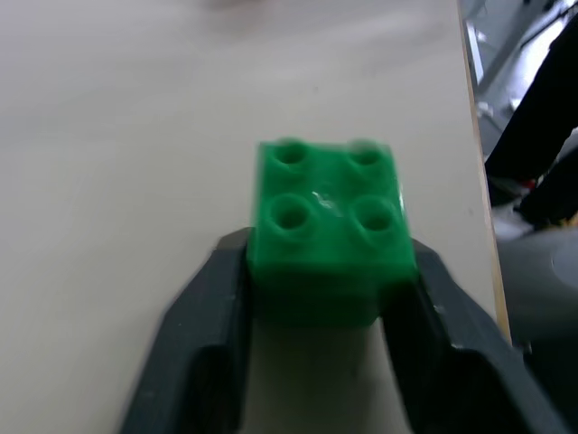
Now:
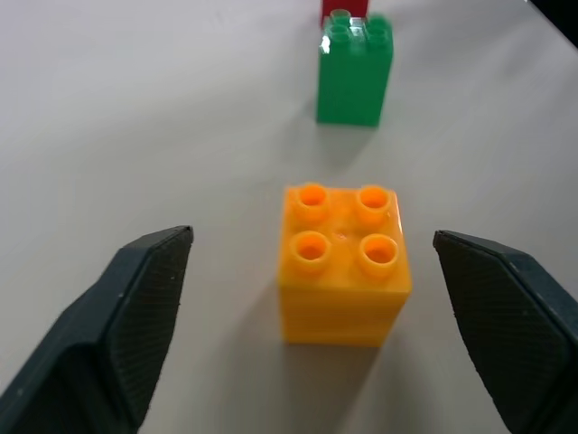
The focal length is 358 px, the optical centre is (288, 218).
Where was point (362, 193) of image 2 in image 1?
moved
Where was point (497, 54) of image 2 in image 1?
[371, 43]
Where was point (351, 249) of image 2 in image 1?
moved
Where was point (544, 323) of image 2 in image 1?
on the gripper
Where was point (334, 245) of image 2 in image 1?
moved
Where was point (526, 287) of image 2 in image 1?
on the gripper
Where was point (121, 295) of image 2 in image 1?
on the gripper
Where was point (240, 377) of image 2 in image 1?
out of view
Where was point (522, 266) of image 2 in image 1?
on the gripper
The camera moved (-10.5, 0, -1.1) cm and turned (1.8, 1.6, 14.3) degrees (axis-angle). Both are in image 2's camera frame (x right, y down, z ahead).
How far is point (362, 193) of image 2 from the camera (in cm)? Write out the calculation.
Same point in image 1: it moved, so can't triangulate
Estimated depth ≈ 9.3 cm
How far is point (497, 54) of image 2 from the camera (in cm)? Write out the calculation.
Same point in image 1: (371, 43)
Lens distortion: small
Corrected for the turn = (371, 43) rotated by (-1.8, -1.6, -14.3) degrees = (316, 44)
Disparity in x = 316 - 497 = -181 px
Pixels from centre = 316 - 288 = 28 px
Depth = (focal length × move right - pixels from centre × move ahead) / disparity = (358 × (-10.5) - 28 × (-1.1)) / (-181) = (-3759 - (-30.8)) / (-181) = -3728.2 / (-181) = 20.6 cm
